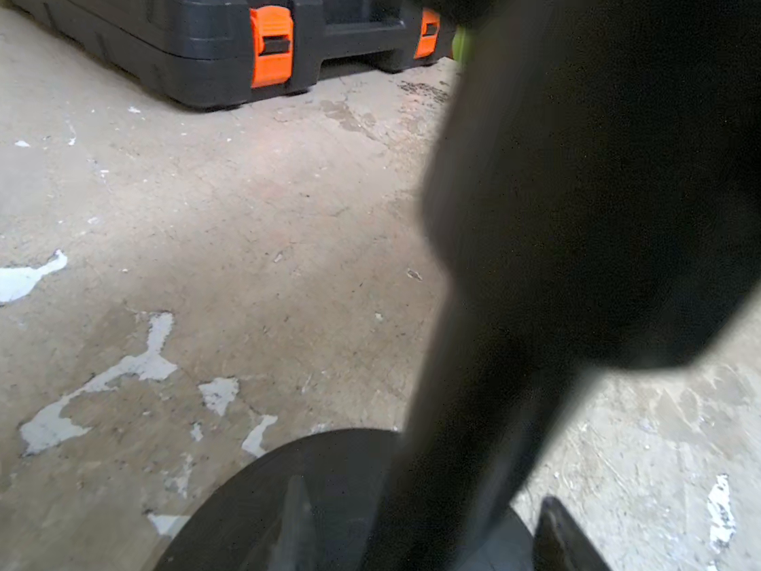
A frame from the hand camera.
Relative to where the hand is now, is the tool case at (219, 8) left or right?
left

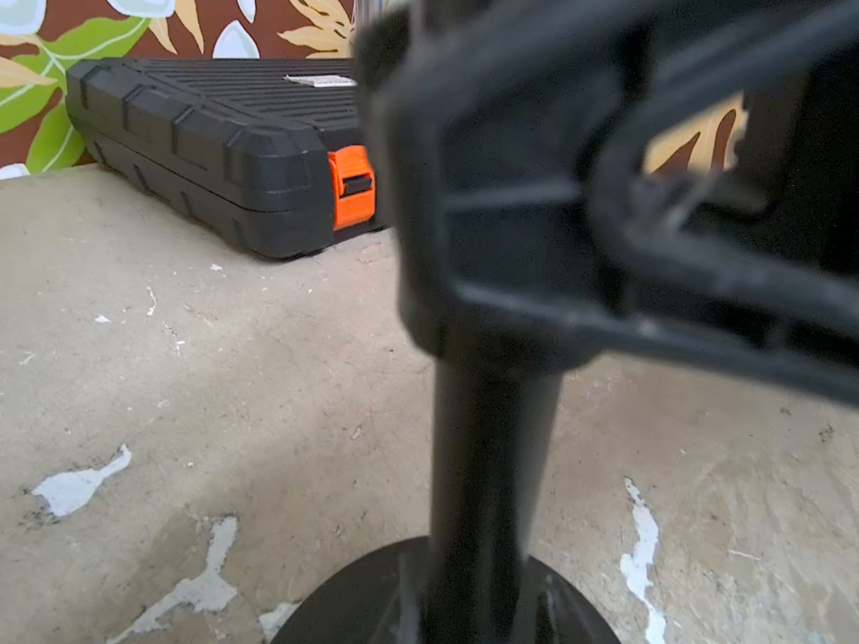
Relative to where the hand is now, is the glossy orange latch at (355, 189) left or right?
left

